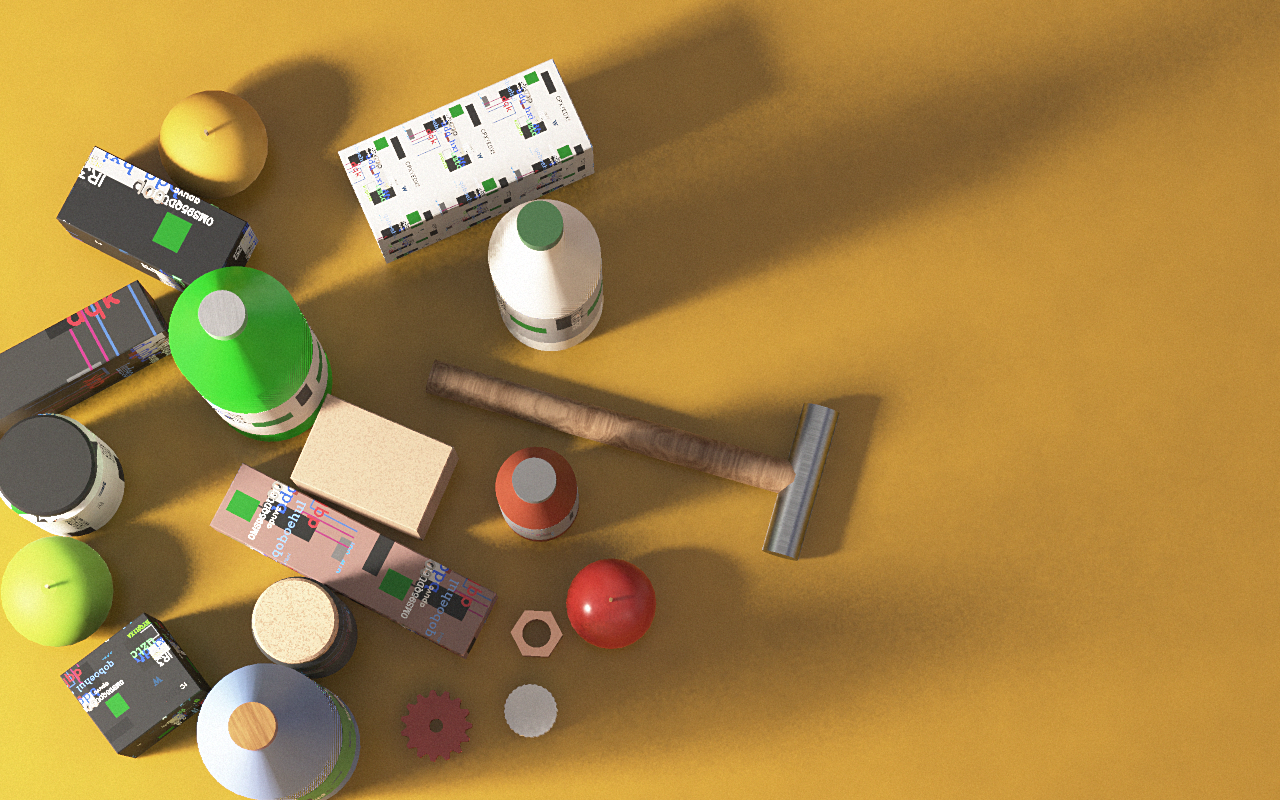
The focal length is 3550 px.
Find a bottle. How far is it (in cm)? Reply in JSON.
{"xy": [277, 735], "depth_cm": 224.1}
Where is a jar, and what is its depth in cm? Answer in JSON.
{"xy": [304, 627], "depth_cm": 239.2}
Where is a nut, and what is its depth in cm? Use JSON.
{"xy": [528, 619], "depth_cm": 252.6}
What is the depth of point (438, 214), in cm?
248.8
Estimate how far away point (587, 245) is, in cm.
237.1
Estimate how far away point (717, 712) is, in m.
2.534
